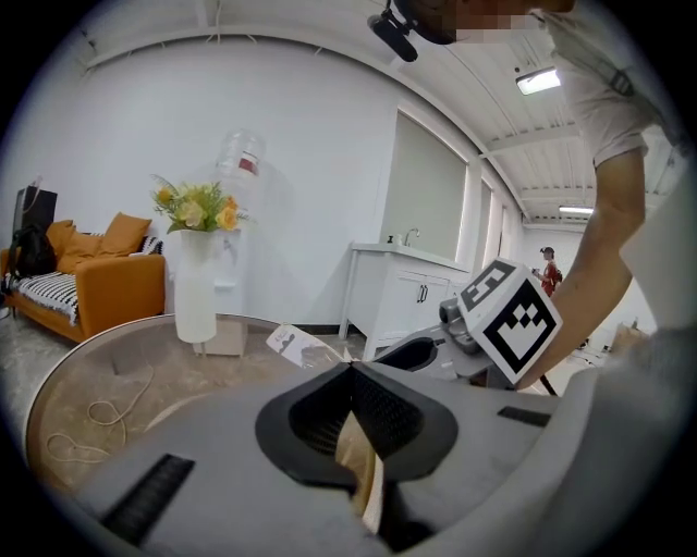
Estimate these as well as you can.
Query: whats closer to the camera point (445,198) or the white vase at (195,293)
Result: white vase at (195,293)
Query: Need depth of point (435,174) from the camera. (in feet) Number only.
Result: 5.5
Query: Which is further off, point (451,170) or point (281,223)?
Result: point (451,170)
Query: Tell me whether point (492,240) is closer to the camera than point (318,297).
Result: No.
Query: Give me the range from the camera to point (501,282). (in feet) Number only.
Result: 0.3
